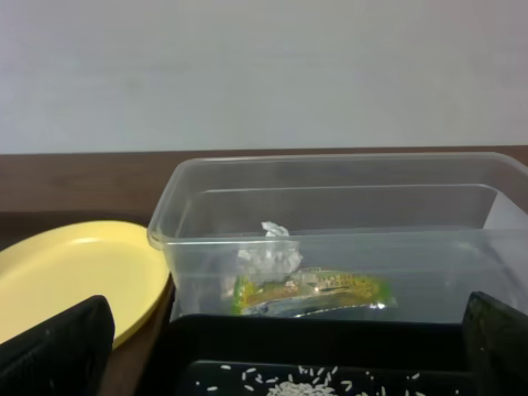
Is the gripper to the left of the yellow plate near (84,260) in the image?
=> no
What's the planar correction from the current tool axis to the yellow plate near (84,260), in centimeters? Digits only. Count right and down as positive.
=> [-20.5, 14.1]
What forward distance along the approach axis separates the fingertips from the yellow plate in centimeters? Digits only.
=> 23.3
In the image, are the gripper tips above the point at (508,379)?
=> yes
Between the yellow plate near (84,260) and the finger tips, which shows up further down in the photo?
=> the finger tips
